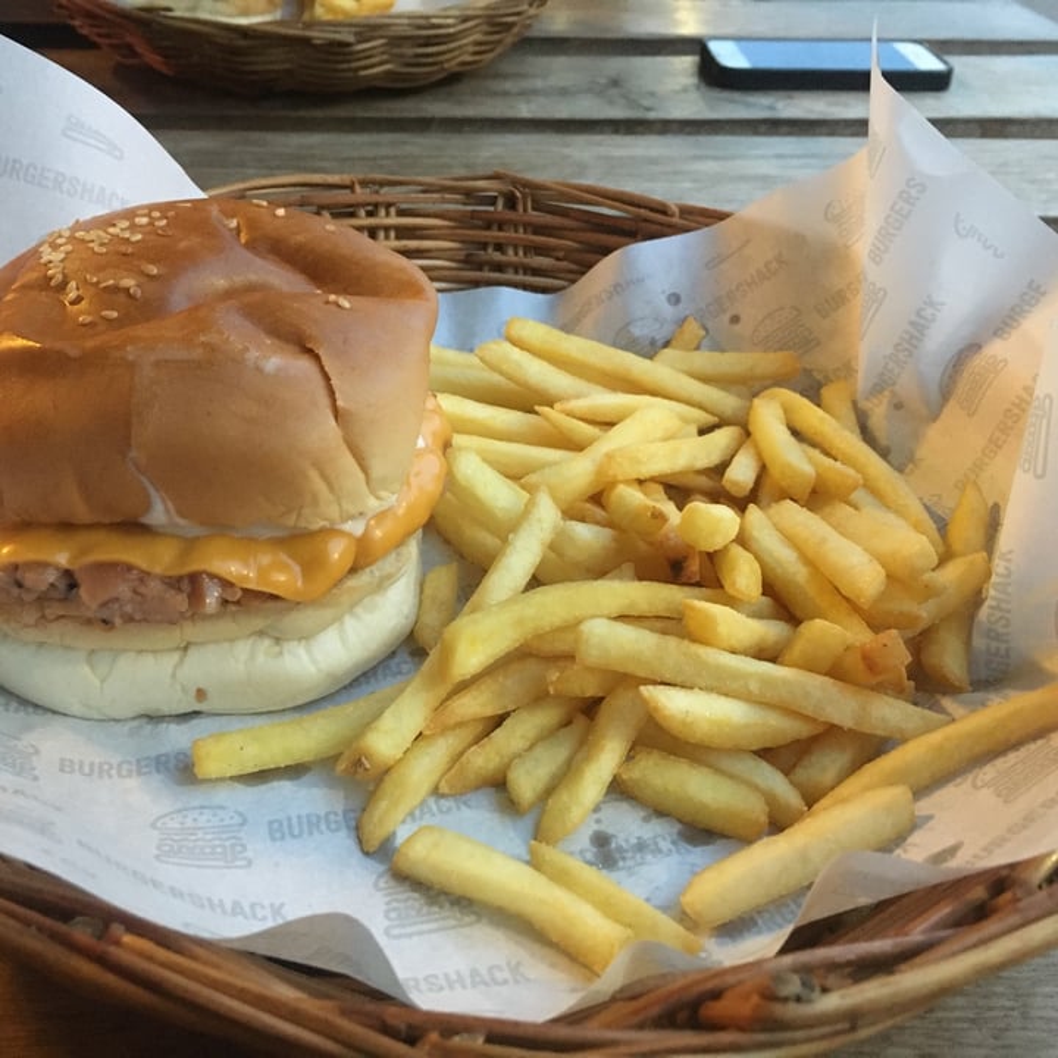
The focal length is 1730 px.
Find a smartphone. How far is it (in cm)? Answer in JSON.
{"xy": [819, 63], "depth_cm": 83.0}
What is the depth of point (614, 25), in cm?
91.8
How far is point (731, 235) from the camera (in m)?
0.586
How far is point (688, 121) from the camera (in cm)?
78.4
